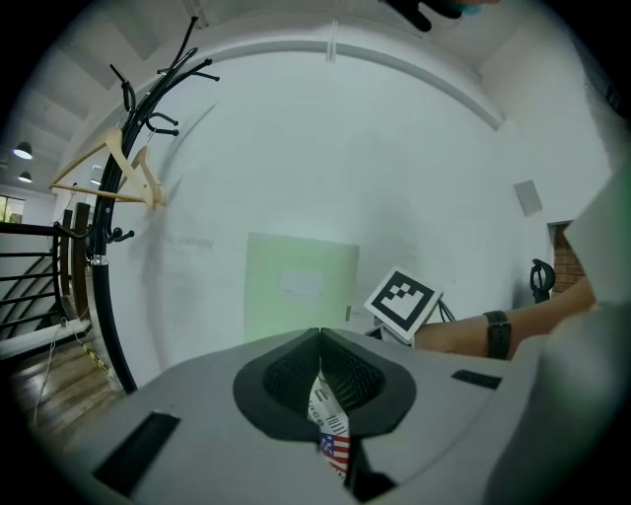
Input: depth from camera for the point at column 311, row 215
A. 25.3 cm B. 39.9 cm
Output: B
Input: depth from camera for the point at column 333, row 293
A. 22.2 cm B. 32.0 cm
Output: B
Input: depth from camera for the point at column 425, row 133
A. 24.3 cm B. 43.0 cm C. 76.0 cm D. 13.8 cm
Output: B
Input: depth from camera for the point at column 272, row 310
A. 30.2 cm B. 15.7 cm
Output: A
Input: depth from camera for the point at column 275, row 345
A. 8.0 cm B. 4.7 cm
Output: A
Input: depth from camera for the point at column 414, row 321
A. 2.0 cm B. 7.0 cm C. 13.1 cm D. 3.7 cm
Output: C
